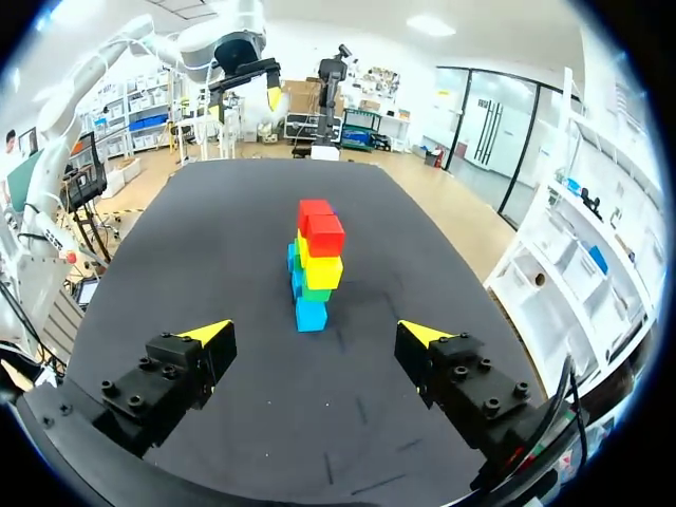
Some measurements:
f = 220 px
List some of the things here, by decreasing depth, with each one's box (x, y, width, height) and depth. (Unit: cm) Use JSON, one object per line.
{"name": "cardboard box", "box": [359, 100, 21, 13], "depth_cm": 376.5}
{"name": "cardboard box", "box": [282, 80, 62, 36], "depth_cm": 300.8}
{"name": "blue cube", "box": [292, 269, 12, 31], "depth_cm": 26.8}
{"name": "blue cube", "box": [296, 297, 31, 36], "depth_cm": 23.5}
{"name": "green cube", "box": [302, 277, 30, 25], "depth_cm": 23.2}
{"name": "red cube", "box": [297, 200, 37, 39], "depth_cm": 23.0}
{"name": "yellow cube", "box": [305, 256, 38, 34], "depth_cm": 21.0}
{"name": "red cube", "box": [306, 214, 39, 44], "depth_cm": 20.0}

